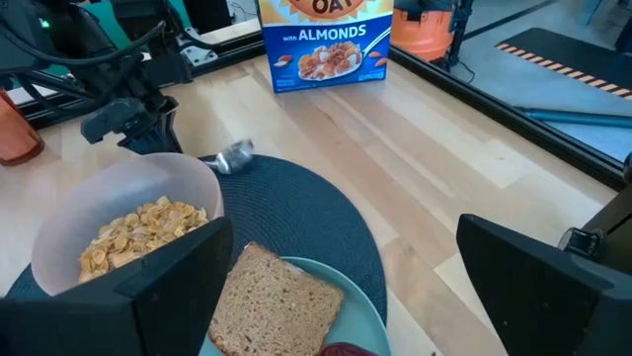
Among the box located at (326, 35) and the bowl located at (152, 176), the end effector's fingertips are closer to the bowl.
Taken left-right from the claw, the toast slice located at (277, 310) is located 1.6 inches left.
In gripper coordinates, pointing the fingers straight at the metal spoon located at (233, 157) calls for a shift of 4.6 inches left and 2.9 inches down.
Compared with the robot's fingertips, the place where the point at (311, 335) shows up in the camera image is lower.
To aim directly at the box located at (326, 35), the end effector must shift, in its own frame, up.
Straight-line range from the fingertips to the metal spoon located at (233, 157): 13.5 inches.
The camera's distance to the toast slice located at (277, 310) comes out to 10.8 inches.
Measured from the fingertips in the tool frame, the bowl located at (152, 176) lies 8.0 inches left, 3.1 inches down and 10.2 inches forward.
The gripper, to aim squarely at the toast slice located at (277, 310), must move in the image down.
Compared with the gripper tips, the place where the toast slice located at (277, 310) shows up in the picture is lower.
